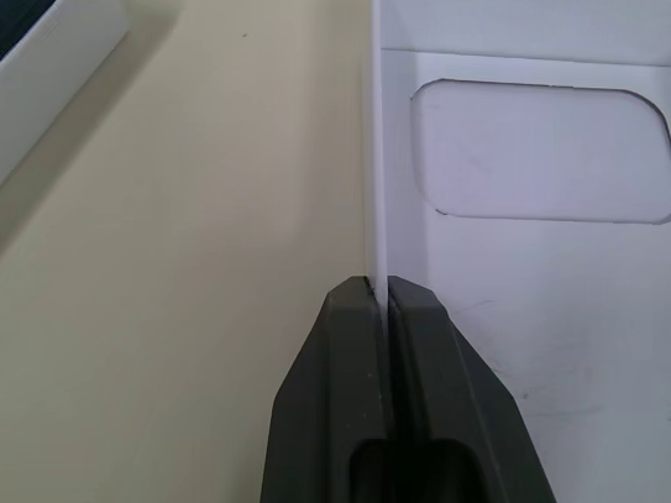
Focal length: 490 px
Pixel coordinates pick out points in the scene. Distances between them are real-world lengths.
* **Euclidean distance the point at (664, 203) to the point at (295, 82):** 99 mm.
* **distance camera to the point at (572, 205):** 115 mm.
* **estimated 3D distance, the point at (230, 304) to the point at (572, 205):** 82 mm.
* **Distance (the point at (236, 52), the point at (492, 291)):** 89 mm.
